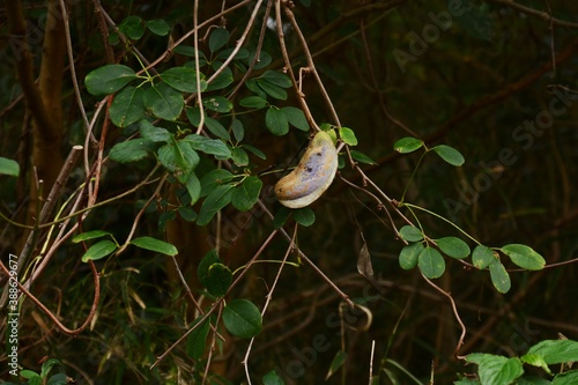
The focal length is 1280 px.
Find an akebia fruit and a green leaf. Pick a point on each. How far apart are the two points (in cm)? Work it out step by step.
Akebia fruit: pixel (310, 174), depth ≈ 122.9 cm
Green leaf: pixel (109, 79), depth ≈ 122.1 cm
Offset in the image plane ≈ 21.2 cm
Depth offset = 122.9 - 122.1 = 0.8 cm
Straight-line distance = √(offset in the image plane² + depth offset²) = √(21.2² + 0.8²) = 21.2 cm
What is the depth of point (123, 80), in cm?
122.3
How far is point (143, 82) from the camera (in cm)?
123.9
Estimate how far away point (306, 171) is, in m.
1.230
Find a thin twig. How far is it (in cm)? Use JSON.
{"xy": [269, 297], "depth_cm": 129.9}
